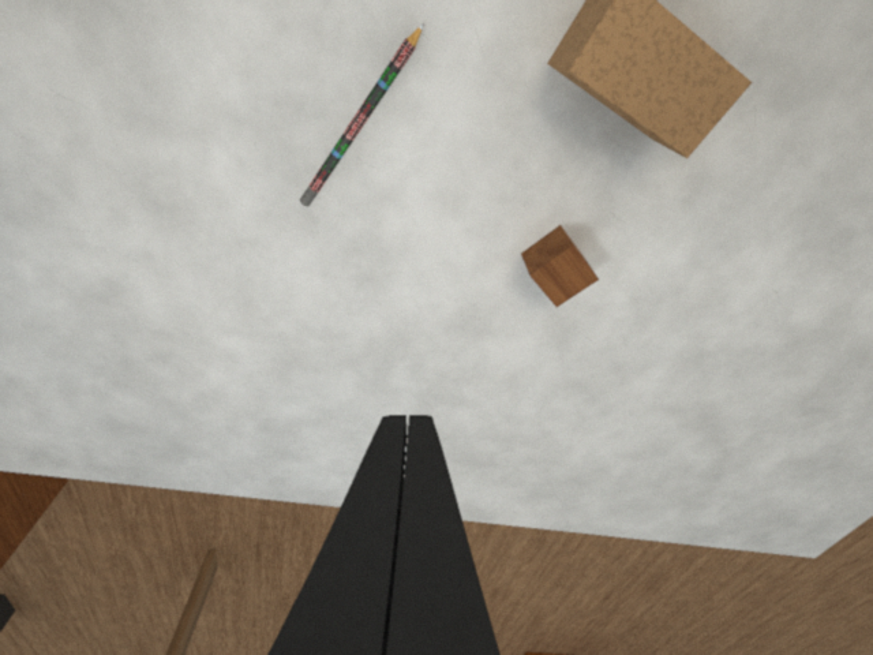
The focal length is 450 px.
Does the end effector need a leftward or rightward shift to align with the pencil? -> left
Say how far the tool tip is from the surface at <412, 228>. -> approximately 23.5 cm
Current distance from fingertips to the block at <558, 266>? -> approximately 22.6 cm
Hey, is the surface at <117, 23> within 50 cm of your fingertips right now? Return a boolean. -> true
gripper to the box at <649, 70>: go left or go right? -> right
